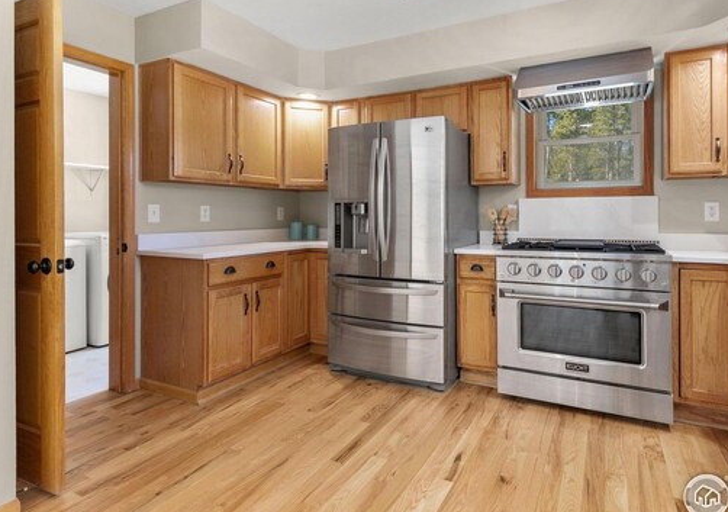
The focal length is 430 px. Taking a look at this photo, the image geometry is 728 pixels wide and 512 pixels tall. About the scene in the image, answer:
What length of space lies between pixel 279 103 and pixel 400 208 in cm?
155

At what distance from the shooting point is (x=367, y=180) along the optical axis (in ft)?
10.0

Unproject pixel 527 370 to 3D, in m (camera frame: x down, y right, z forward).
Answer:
(0.70, 1.01, 2.62)

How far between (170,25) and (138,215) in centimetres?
125

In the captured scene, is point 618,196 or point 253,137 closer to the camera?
point 618,196

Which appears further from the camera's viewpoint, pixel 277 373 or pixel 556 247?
pixel 277 373

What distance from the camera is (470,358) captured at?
292 cm

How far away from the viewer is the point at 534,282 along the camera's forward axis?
8.45 feet

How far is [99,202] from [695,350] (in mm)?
5310

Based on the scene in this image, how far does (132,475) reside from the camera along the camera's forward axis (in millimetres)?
2023

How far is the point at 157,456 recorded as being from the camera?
86.0 inches

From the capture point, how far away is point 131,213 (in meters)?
2.97

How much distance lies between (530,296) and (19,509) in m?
2.54

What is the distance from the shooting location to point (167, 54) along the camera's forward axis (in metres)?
2.83

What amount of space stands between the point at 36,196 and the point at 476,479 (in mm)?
2181

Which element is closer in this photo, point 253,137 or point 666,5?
point 666,5

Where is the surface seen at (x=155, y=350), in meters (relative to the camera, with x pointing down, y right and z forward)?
(0.62, -1.37, 3.03)

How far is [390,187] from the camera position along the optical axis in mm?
2947

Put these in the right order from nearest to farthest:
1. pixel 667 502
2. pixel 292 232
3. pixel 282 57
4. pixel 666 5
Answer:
pixel 667 502, pixel 666 5, pixel 282 57, pixel 292 232

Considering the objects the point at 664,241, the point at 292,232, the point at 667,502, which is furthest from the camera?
the point at 292,232

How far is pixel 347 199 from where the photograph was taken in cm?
316

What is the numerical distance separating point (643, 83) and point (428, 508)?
2.50m

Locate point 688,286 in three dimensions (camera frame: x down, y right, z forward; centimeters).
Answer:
(16, 176, 222)
